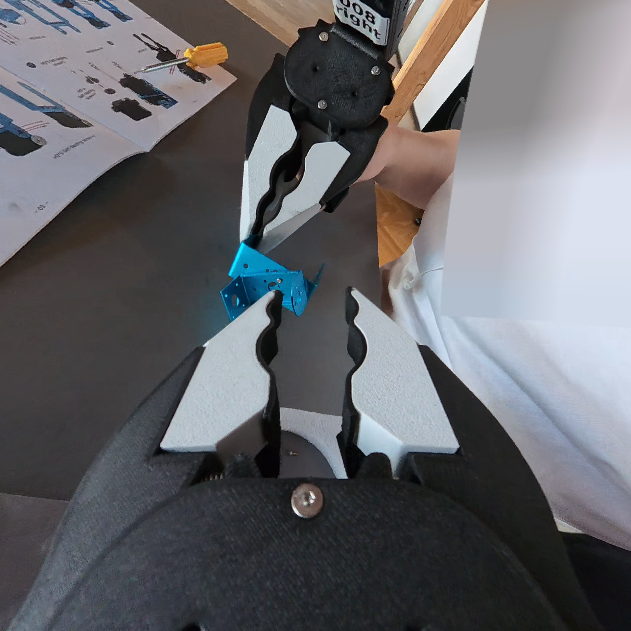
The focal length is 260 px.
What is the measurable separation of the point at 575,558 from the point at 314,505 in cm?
33.5

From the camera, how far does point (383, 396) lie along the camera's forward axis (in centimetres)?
7.5

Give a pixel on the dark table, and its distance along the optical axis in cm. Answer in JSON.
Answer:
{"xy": [102, 290], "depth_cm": 16.4}

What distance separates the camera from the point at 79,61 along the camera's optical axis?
0.759ft

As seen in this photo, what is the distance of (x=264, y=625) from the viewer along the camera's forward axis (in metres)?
0.037

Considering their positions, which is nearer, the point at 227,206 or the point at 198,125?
the point at 227,206

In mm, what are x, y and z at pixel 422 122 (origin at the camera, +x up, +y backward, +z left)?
(2597, -3566, -1446)

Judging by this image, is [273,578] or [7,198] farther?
[7,198]

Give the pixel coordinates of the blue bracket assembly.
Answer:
(269, 285)

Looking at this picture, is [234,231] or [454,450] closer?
[454,450]

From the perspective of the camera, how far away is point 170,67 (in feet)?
0.954

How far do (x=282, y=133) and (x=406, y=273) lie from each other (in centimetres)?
19.4

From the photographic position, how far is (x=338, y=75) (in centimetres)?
17.7

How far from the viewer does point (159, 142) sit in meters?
0.237

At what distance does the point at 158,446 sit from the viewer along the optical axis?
0.064 metres

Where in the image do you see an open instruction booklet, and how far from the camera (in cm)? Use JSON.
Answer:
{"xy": [85, 112], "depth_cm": 21.0}

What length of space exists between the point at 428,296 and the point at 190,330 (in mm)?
223

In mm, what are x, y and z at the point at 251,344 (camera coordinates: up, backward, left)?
(-10, -94, 23)

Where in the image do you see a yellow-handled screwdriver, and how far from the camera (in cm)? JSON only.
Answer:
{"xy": [191, 59], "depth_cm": 29.8}

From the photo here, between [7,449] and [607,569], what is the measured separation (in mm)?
429

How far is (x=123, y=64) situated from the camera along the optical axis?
25.7 cm
